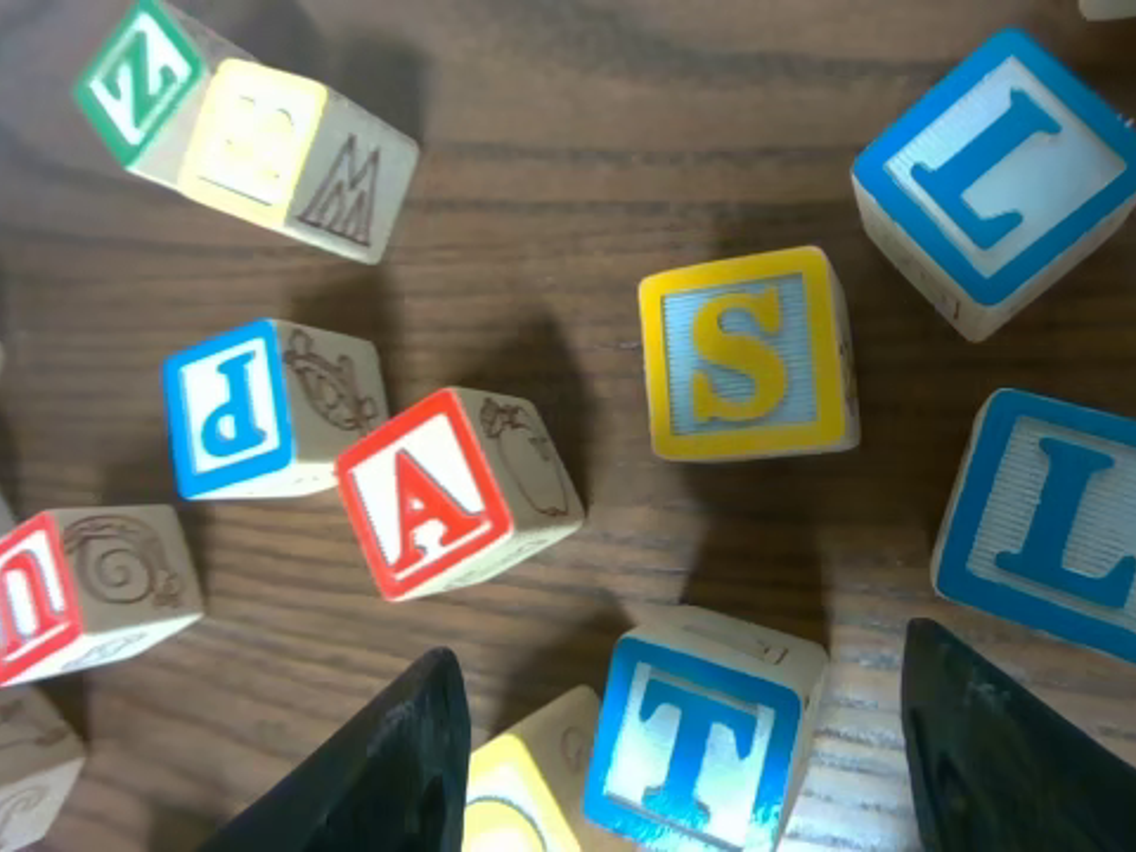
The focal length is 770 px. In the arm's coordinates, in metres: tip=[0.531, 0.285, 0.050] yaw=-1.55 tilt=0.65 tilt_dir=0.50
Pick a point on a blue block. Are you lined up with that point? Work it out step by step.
Blue block: at (1087, 507)
Going straight down, the gripper lands at: (708, 674)
Gap right in the image ≈ 0.052 m
Gap up in the image ≈ 0.025 m
Image right, in the arm's axes = (cos(yaw), sin(yaw)) = (cos(-1.55), sin(-1.55)) = (0.021, -1.000)
Image up, in the arm's axes = (-sin(yaw), cos(yaw)) = (1.000, 0.021)
Move = gap right × image right + gap up × image up = 0.052 × (0.021, -1.000) + 0.025 × (1.000, 0.021) = (0.026, -0.051) m
Target = tip + move = (0.531, 0.285) + (0.026, -0.051) = (0.557, 0.234) m
Length of the move = √(0.026² + (-0.051)²) = 0.057 m
Lined up (within 0.02 m)? 0.057 ≥ 0.02, so no
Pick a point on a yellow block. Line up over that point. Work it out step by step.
Yellow block: at (261, 110)
Going straight down, the gripper lands at: (708, 674)
Gap right in the image ≈ -0.090 m
Gap up in the image ≈ 0.104 m
Image right, in the arm's axes = (cos(yaw), sin(yaw)) = (cos(-1.55), sin(-1.55)) = (0.021, -1.000)
Image up, in the arm's axes = (-sin(yaw), cos(yaw)) = (1.000, 0.021)
Move = gap right × image right + gap up × image up = -0.090 × (0.021, -1.000) + 0.104 × (1.000, 0.021) = (0.102, 0.092) m
Target = tip + move = (0.531, 0.285) + (0.102, 0.092) = (0.633, 0.377) m
Length of the move = √(0.102² + 0.092²) = 0.137 m
Lined up before moving (within 0.02 m)? 0.137 ≥ 0.02, so no
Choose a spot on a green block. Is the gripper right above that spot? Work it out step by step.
Green block: at (136, 84)
Going straight down, the gripper lands at: (708, 674)
Gap right in the image ≈ -0.127 m
Gap up in the image ≈ 0.117 m
Image right, in the arm's axes = (cos(yaw), sin(yaw)) = (cos(-1.55), sin(-1.55)) = (0.021, -1.000)
Image up, in the arm's axes = (-sin(yaw), cos(yaw)) = (1.000, 0.021)
Move = gap right × image right + gap up × image up = -0.127 × (0.021, -1.000) + 0.117 × (1.000, 0.021) = (0.114, 0.129) m
Target = tip + move = (0.531, 0.285) + (0.114, 0.129) = (0.645, 0.414) m
Length of the move = √(0.114² + 0.129²) = 0.172 m
Lined up (within 0.02 m)? 0.172 ≥ 0.02, so no
